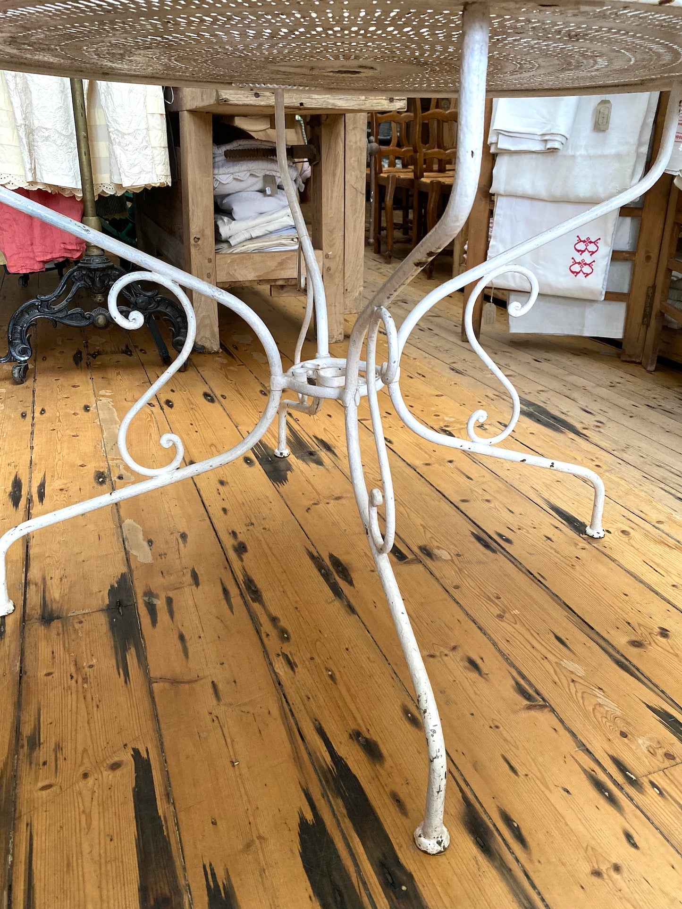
| measured distance the wooden chair leg @ column 433, row 213 to the brass pole @ column 85, row 162 | 1.94 meters. |
| estimated depth of the brass pole @ column 85, row 162 | 2.90 meters. |
| depth to the wooden workbench @ column 328, row 194 | 3.15 meters. |
| closer one (the wooden chair leg @ column 433, row 213, the point at column 475, row 603) | The point at column 475, row 603. |
| shallower of the point at column 558, row 724 and the point at column 576, row 524 | The point at column 558, row 724. |
| distance from camera to the point at column 182, row 617 | 2.06 meters. |
